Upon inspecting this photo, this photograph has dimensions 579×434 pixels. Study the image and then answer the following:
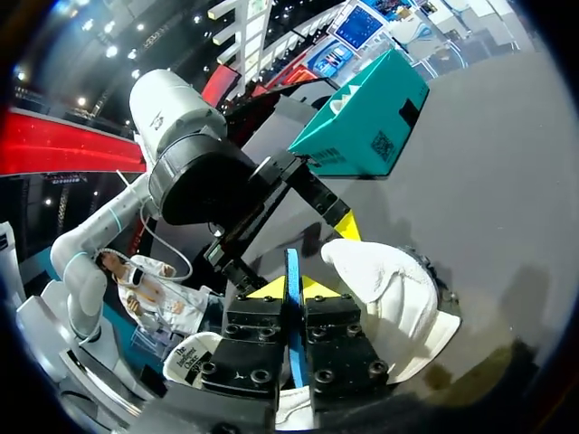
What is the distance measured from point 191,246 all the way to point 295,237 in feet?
7.911

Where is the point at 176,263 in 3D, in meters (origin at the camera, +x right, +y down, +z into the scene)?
(-1.657, 0.780, 2.278)

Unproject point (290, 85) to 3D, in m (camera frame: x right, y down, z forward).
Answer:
(-0.045, -1.774, 2.361)

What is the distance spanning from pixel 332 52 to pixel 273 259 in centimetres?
720.8

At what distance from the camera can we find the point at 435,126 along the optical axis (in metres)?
0.252

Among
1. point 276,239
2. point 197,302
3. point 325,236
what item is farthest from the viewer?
point 197,302

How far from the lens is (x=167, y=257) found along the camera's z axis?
2.264 metres

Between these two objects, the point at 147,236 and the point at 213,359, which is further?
the point at 147,236

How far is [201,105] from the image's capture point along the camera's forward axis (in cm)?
16.5

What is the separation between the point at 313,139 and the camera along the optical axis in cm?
39.2

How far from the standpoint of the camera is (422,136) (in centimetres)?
27.5

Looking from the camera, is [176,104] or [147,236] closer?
[176,104]

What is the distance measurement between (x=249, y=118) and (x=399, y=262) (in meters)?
2.759

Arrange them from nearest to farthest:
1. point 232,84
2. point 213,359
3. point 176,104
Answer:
point 213,359
point 176,104
point 232,84

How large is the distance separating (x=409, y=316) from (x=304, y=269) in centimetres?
29.4

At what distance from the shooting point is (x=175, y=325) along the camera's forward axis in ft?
3.184

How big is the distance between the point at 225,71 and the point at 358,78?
21.176 ft

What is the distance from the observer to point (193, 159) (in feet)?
0.331

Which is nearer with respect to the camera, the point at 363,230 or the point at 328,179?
the point at 363,230

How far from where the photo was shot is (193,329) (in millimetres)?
1009

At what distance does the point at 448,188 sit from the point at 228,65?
23.497 ft

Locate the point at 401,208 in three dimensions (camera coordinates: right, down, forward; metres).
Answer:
(0.152, 0.000, 0.242)

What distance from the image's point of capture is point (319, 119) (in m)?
0.632
